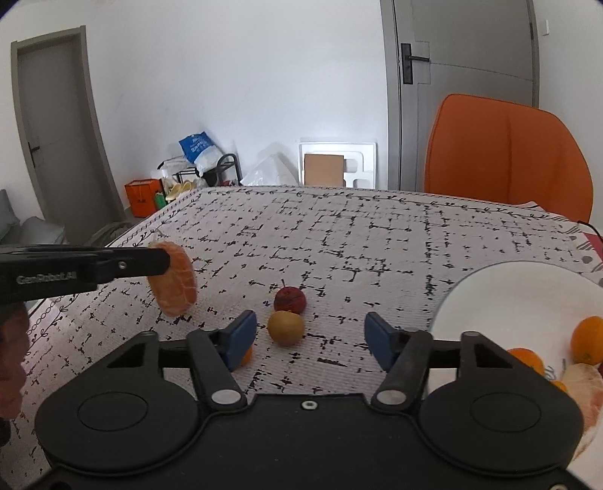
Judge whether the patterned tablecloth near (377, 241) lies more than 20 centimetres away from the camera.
yes

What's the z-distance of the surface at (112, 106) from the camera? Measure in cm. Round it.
187

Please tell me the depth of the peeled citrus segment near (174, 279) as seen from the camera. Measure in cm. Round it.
19

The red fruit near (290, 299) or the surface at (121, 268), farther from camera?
red fruit near (290, 299)

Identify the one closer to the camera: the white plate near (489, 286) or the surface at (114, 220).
white plate near (489, 286)

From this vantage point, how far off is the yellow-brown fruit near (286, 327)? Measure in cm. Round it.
19

